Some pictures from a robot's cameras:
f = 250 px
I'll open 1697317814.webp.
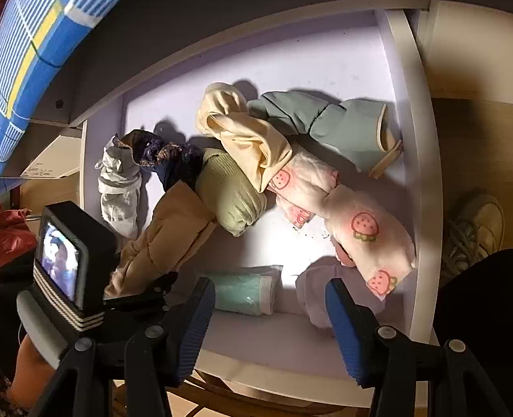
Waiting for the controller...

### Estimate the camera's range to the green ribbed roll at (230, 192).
Around 23.8 centimeters.

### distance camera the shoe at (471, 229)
Roughly 23.1 centimeters.

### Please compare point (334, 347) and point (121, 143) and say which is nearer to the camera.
It's point (334, 347).

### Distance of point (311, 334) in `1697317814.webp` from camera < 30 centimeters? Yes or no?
Yes

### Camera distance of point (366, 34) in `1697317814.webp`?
That's 19.6 centimeters.

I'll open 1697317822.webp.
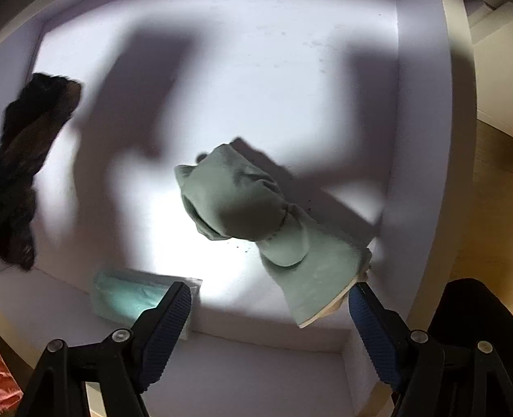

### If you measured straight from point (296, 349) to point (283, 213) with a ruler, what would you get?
I get 14.8 centimeters.

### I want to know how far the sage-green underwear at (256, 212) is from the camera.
Roughly 15.9 centimeters.

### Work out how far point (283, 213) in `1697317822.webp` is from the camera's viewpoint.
16.2 centimeters from the camera.

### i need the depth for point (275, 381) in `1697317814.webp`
Depth: 15.4 centimeters.

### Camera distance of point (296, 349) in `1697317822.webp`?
Somewhere near 21.7 centimeters.

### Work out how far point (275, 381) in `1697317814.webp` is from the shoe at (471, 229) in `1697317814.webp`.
I'd say 28.6 centimeters.

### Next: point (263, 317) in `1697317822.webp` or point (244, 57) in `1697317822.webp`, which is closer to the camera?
Point (244, 57) in `1697317822.webp` sits closer.

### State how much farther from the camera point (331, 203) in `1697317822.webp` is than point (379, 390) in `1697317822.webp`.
About 6.7 centimeters.

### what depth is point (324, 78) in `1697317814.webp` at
The depth is 22.0 centimeters.

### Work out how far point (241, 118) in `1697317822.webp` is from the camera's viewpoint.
Approximately 18.6 centimeters.

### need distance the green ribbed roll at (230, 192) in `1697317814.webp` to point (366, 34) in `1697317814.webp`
roughly 21.7 centimeters

